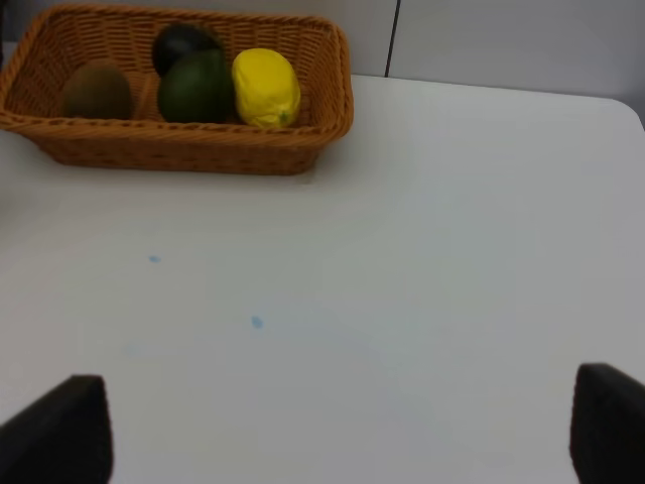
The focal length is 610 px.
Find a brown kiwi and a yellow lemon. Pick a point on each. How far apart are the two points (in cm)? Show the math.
Brown kiwi: pixel (97, 93), depth ≈ 52.7 cm
Yellow lemon: pixel (267, 88), depth ≈ 53.8 cm
Gap in the image plane ≈ 14.6 cm
Depth gap = 53.8 - 52.7 = 1.1 cm
Straight-line distance = √(gap in the image plane² + depth gap²) = √(14.6² + 1.1²) = 14.6 cm
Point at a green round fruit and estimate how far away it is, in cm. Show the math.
Location: (196, 93)
Edges: (159, 86), (232, 86)
Span in pixels = 232 - 159 = 73 px
True span ≈ 6.3 cm
Distance from the camera = focal length · true span / span in pixels = 610 · 6.3 / 73 = 52.6 cm
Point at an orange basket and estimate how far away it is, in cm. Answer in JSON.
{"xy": [71, 35], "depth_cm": 61.3}
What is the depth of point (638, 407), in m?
0.097
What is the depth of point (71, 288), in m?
0.461
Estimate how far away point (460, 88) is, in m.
0.690
